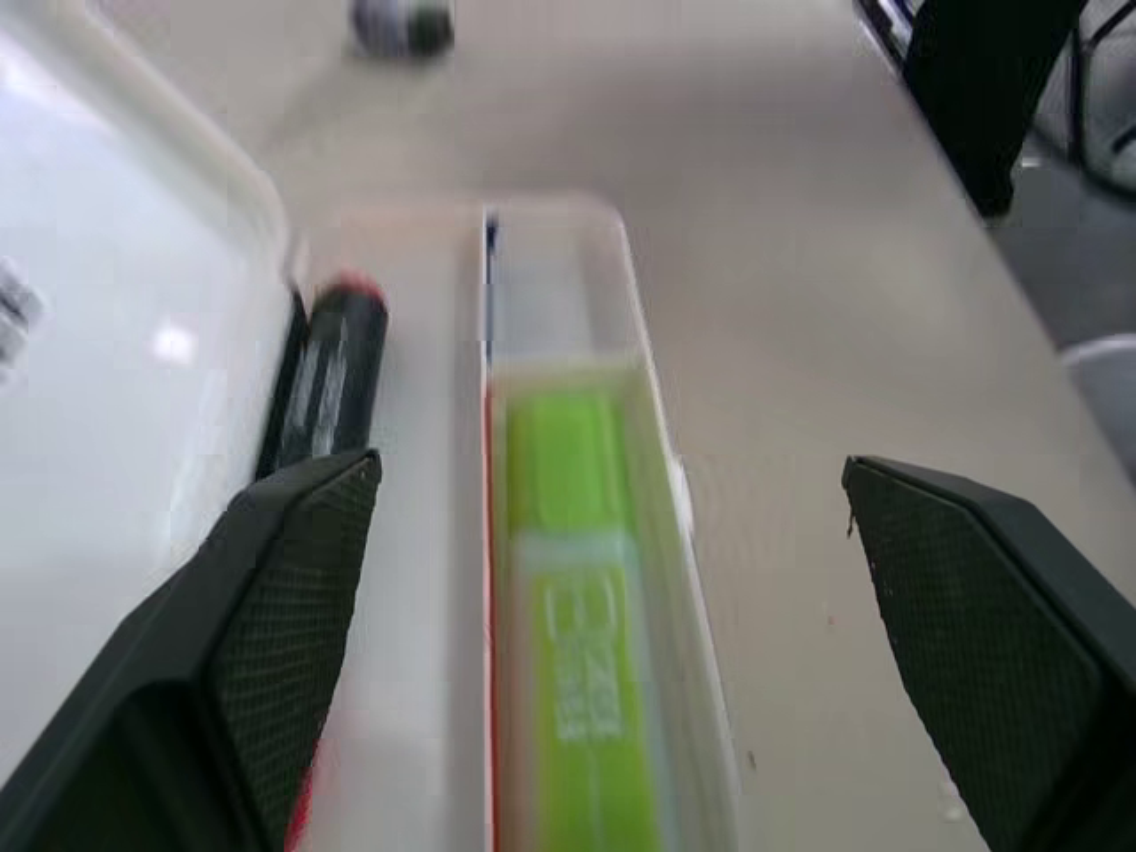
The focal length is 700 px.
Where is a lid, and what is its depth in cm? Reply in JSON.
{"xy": [144, 231], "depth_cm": 15.2}
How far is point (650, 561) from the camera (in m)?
0.14
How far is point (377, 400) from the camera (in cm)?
17.6
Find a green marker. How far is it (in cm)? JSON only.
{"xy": [586, 732], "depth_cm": 11.8}
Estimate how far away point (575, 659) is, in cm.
12.5
